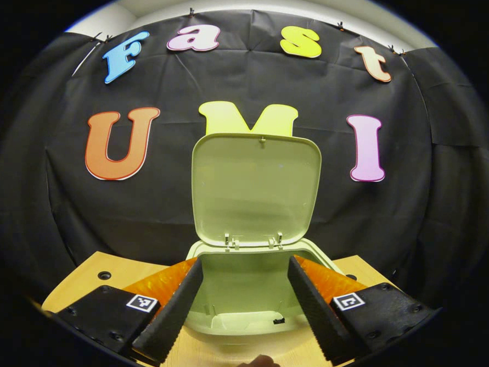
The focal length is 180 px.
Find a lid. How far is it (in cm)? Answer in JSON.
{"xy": [256, 170], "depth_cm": 22.2}
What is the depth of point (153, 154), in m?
0.49
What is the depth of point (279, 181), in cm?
22.9
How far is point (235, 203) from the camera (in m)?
0.23
